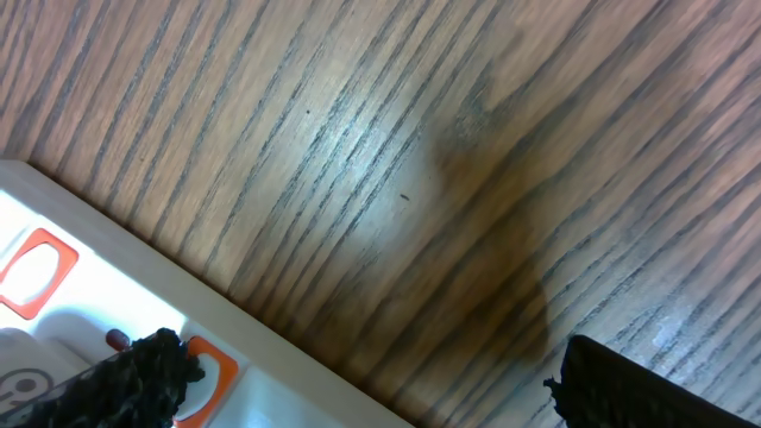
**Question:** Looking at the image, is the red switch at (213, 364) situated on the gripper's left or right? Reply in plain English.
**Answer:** With the gripper as reference, the red switch at (213, 364) sits to the left.

